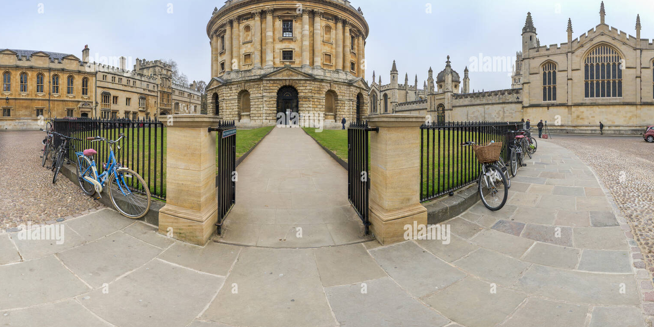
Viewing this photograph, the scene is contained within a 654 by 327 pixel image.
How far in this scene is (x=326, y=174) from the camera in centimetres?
1050

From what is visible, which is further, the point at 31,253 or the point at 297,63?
the point at 297,63

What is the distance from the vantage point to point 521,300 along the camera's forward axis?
4916mm

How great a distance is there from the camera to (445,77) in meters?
60.2

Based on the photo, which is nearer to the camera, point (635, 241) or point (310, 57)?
point (635, 241)

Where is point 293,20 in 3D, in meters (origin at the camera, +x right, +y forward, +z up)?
(-3.62, 44.19, 14.84)

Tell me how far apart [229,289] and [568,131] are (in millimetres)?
47258

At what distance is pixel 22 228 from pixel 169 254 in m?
2.49

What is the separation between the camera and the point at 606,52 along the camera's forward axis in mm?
45144

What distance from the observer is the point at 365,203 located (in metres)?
6.72

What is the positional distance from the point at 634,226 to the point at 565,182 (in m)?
2.96

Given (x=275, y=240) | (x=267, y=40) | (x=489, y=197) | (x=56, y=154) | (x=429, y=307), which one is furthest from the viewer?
(x=267, y=40)

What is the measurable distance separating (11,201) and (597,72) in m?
50.8

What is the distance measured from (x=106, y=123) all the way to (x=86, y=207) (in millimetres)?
1954

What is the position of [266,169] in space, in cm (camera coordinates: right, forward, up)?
(-156, 1112, -10)

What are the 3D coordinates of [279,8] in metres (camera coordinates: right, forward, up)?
(-4.99, 43.68, 15.91)

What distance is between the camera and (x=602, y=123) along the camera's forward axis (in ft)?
147

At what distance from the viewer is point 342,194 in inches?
335

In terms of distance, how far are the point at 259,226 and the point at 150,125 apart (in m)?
2.47

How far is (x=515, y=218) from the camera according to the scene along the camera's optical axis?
7457 millimetres

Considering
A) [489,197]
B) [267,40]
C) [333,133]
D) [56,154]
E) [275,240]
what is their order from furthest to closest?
[267,40]
[333,133]
[56,154]
[489,197]
[275,240]

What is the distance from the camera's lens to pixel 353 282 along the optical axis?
5.07m

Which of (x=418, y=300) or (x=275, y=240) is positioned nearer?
(x=418, y=300)
